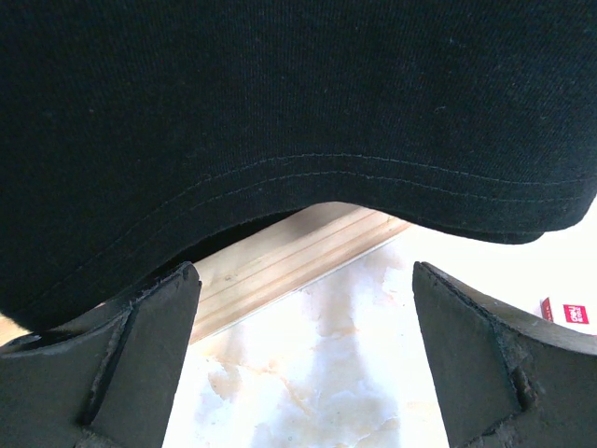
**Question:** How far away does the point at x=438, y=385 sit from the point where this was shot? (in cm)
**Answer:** The camera is 11.9 centimeters from the point at x=438, y=385.

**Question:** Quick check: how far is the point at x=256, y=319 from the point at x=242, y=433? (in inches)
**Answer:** My estimate is 2.4 inches.

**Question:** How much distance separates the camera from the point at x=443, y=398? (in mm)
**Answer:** 115 millimeters from the camera.

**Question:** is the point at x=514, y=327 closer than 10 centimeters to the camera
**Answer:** yes

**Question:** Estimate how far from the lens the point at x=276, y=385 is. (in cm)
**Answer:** The camera is 19.9 centimeters from the point at x=276, y=385.

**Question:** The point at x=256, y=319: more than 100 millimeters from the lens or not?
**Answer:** yes

